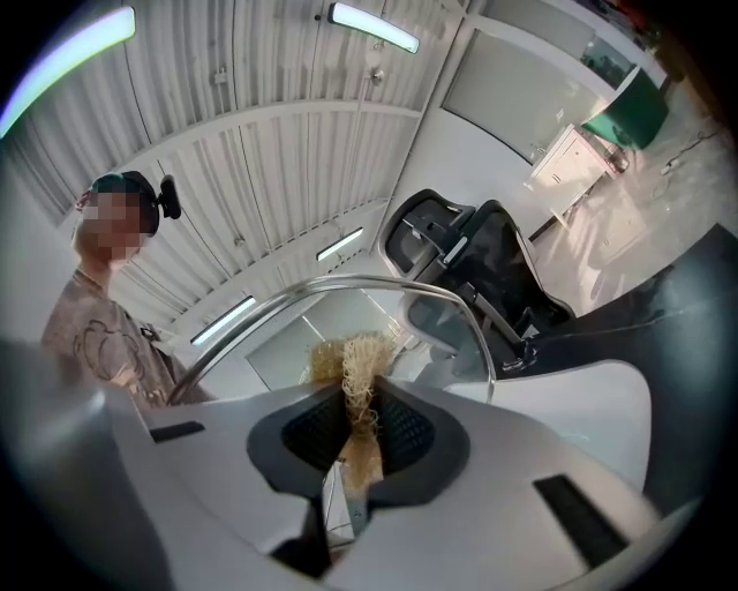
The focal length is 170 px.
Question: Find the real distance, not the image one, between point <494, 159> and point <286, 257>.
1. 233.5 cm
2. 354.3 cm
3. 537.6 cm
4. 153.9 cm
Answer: 2

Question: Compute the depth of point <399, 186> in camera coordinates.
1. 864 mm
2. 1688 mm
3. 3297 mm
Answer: 3

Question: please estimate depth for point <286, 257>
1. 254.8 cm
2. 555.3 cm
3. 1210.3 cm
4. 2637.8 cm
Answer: 1

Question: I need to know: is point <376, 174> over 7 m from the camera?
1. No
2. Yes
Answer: 1

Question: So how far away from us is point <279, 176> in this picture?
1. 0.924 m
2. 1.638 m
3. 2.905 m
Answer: 2

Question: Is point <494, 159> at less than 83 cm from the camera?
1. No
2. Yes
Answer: 1

